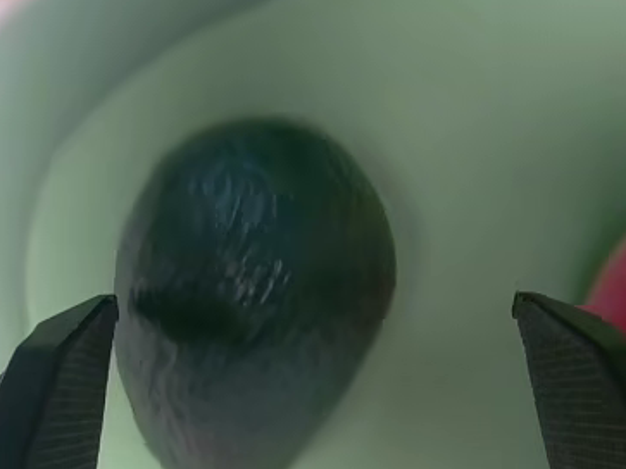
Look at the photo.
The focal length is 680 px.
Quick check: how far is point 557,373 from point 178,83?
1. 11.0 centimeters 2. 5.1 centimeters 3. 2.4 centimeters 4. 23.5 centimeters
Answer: 1
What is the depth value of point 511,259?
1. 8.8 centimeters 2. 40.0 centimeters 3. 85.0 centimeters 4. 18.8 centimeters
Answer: 4
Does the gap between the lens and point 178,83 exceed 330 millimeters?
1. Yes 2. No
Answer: 2
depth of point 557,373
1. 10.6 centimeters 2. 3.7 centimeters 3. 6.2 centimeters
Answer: 1
